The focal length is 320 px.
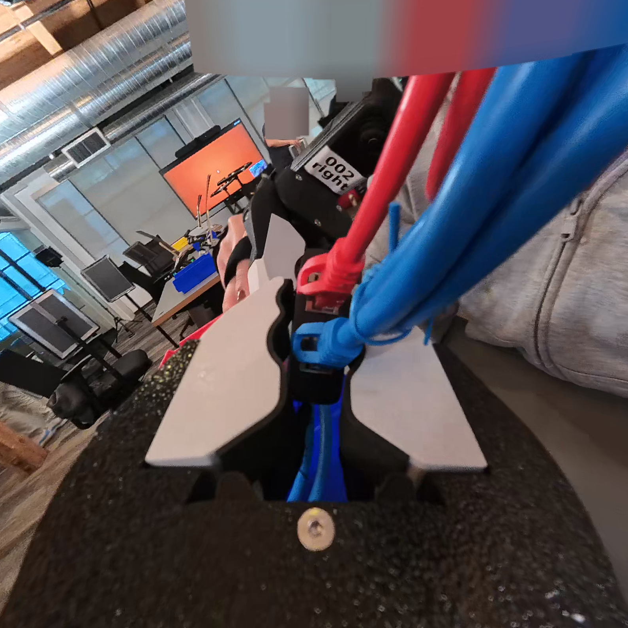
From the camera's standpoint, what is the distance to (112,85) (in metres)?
4.139

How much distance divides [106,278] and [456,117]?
115.51 inches

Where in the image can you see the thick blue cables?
(508, 216)

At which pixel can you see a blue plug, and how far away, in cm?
(319, 343), 9.5 cm

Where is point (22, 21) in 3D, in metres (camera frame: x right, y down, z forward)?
(-2.493, -2.501, 2.658)

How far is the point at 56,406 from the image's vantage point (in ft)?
6.098

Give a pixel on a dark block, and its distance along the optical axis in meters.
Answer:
[311,385], 0.109 meters

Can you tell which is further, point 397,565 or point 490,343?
point 490,343

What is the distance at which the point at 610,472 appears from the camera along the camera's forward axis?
0.238m

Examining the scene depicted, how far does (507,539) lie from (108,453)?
74 mm

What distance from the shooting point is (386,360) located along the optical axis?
87 millimetres

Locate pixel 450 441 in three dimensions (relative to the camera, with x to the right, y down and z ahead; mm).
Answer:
(29, 27, 67)

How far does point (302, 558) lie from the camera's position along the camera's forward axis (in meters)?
0.047

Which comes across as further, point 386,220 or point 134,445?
point 386,220

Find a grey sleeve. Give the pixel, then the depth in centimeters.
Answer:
(590, 299), 20.6 centimeters

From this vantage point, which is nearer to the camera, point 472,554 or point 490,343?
point 472,554

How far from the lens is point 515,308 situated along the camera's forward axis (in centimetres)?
27.9

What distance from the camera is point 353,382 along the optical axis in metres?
0.081

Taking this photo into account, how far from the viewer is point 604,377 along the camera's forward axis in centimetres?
22.8

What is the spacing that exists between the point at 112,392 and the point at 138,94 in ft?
14.930

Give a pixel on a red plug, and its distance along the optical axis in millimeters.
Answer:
[323,278], 93 millimeters

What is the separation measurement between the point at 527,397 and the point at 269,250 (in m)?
0.293
